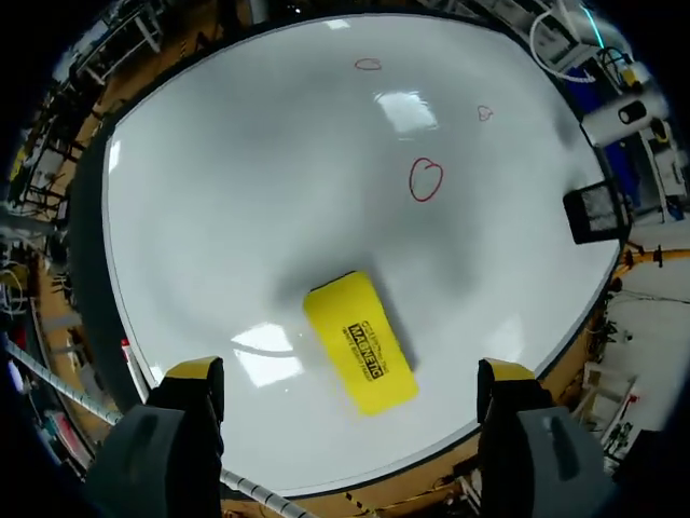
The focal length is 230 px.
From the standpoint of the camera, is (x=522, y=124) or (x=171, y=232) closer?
(x=171, y=232)

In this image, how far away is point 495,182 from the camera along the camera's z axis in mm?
194

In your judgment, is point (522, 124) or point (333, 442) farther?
point (522, 124)

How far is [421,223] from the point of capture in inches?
7.26

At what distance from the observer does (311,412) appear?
0.559ft

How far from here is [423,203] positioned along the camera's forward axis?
185mm

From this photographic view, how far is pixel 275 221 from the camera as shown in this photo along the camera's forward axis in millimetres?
174

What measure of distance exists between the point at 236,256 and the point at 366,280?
0.106 m

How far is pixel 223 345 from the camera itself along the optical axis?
0.545ft

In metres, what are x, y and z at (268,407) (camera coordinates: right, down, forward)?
(-0.074, 0.130, 0.167)

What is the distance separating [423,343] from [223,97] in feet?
1.068

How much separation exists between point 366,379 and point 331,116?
0.227 metres

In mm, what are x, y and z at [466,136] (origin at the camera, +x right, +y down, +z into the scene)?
(124, -137, 194)

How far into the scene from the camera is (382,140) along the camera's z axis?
18.4cm

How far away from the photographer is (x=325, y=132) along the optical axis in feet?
0.591

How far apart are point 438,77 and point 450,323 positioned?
28.5 centimetres

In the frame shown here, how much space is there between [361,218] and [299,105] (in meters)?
0.133

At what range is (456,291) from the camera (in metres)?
0.185

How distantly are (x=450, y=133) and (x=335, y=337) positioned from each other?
22.1cm

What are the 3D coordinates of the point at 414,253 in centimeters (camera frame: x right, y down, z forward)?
(5.3, -0.9, 18.3)
